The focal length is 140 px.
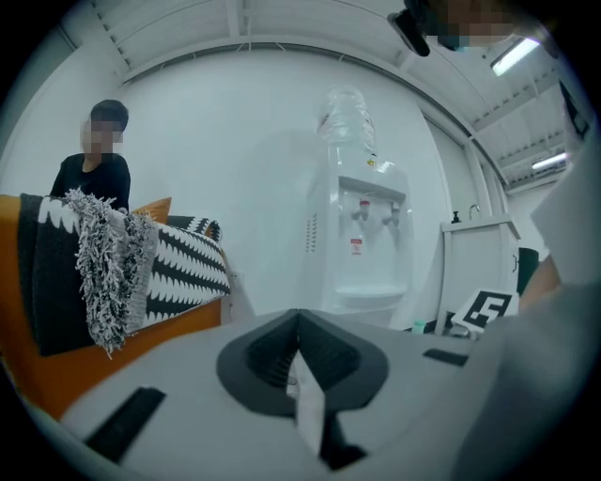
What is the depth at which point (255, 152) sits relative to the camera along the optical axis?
26.08 inches

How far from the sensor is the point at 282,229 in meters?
0.642

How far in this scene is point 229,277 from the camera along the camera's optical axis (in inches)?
23.35

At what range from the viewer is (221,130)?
0.651 metres

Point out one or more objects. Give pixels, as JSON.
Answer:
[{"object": "water dispenser", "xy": [362, 236]}]

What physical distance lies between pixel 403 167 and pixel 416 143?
41.5 cm

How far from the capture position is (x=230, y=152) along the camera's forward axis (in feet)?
2.119

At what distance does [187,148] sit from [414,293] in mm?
1616

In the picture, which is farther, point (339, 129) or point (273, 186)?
point (273, 186)

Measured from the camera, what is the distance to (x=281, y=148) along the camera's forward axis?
68.1 cm

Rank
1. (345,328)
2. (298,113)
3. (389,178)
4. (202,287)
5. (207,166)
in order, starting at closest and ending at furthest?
(345,328) < (202,287) < (389,178) < (207,166) < (298,113)

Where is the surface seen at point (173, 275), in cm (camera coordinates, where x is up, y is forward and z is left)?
(-6.9, 22.0, 24.7)

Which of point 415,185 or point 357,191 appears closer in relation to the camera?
point 357,191

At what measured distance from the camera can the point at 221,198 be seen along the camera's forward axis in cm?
62.0

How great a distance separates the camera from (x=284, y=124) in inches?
27.54

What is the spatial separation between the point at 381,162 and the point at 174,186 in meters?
0.958

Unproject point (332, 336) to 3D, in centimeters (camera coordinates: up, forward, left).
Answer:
(-4.9, 6.2, -1.7)

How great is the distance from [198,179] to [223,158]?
0.574 feet
